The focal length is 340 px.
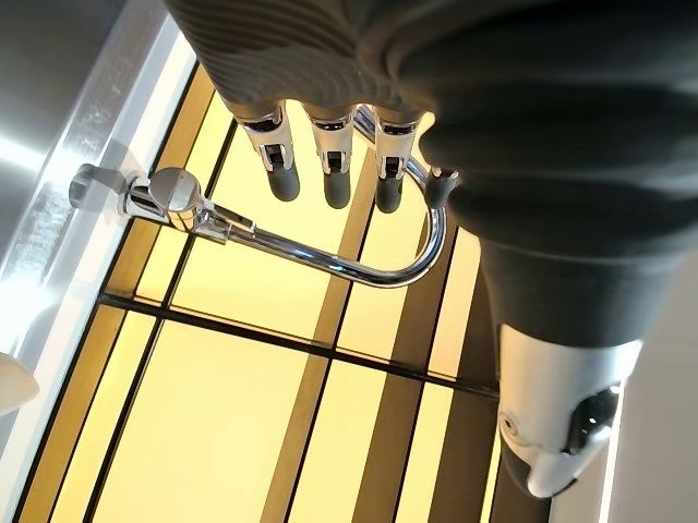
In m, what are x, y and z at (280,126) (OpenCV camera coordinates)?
(-0.029, -0.060, 0.132)

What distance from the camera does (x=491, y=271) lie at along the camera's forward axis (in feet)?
0.248

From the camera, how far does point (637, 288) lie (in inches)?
2.44

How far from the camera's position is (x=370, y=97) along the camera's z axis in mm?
82

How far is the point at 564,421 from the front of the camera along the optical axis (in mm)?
79

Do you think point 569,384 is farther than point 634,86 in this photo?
Yes

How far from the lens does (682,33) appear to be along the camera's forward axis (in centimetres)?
4.2

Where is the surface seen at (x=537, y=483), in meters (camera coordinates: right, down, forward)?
(0.046, 0.052, 0.088)

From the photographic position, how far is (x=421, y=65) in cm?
5.8

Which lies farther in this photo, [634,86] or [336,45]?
[336,45]

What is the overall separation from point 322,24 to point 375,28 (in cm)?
1.3

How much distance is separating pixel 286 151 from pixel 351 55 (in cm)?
9.2

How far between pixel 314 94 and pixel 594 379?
92 mm

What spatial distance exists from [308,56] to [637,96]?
60 millimetres

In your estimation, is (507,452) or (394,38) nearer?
(394,38)

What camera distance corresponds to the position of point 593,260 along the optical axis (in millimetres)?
60

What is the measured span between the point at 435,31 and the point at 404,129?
0.092 m

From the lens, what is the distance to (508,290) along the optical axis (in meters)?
0.074

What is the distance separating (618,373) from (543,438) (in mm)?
24

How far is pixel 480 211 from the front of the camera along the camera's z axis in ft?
0.223

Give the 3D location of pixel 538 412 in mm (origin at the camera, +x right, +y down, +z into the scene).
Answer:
(43, 31, 81)
